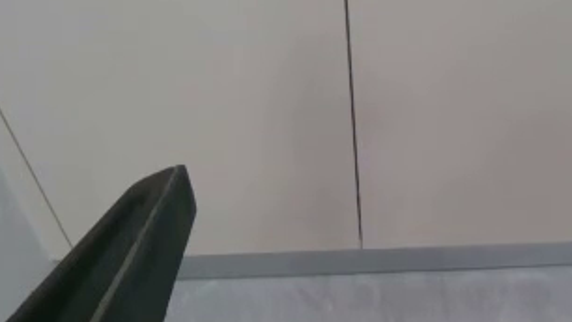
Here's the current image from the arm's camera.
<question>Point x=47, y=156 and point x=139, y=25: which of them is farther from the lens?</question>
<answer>That's point x=47, y=156.</answer>
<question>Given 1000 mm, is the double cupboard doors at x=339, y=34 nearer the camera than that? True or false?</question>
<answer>true</answer>
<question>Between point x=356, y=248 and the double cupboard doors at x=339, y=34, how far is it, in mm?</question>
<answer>Close to 333 mm.</answer>
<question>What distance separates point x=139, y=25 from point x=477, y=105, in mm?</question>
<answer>They're about 377 mm apart.</answer>
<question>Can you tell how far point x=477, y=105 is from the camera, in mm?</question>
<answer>About 692 mm.</answer>
